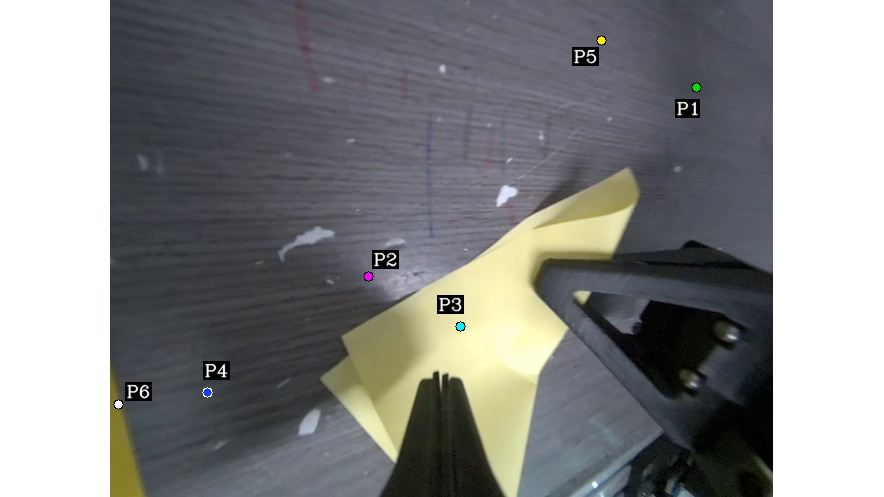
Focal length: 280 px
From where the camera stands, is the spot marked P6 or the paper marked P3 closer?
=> The spot marked P6
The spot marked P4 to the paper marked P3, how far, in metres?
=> 0.084 metres
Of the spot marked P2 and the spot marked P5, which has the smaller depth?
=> The spot marked P2
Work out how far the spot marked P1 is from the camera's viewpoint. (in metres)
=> 0.164 metres
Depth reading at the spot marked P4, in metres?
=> 0.078 metres
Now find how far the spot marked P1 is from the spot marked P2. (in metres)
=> 0.212 metres
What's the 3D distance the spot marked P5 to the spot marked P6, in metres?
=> 0.198 metres
